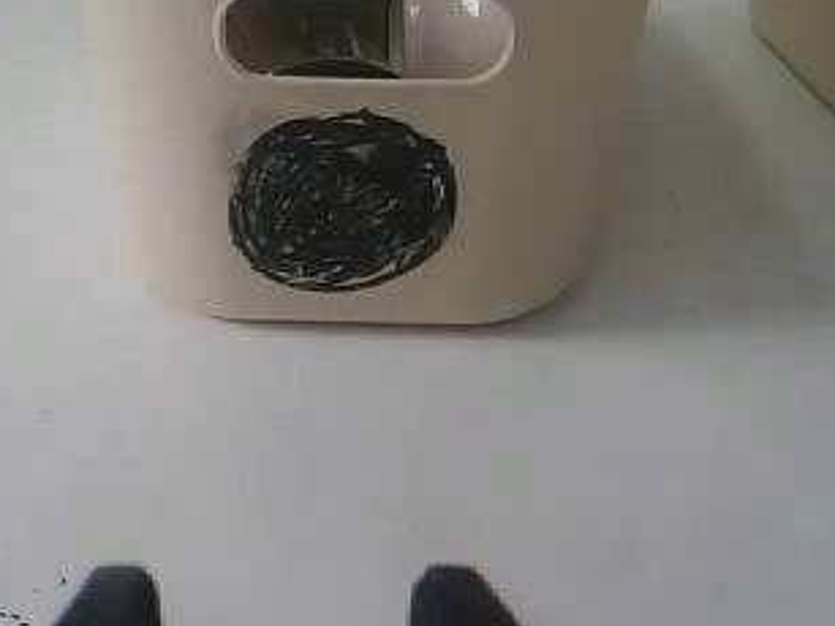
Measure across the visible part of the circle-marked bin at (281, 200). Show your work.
Actual span ~ 15.5 cm
Edges: (88, 17), (643, 17)
Span in the image = 643 - 88 = 555 px
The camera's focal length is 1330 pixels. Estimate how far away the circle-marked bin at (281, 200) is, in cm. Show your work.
Depth = focal length * actual span / span in the image = 1330 * 15.5 / 555 = 37.1 cm
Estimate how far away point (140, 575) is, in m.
0.34
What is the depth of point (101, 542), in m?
0.35
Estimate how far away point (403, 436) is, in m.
0.39
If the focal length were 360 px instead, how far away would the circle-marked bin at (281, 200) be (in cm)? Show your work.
Depth = focal length * actual span / span in the image = 360 * 15.5 / 555 = 10.1 cm
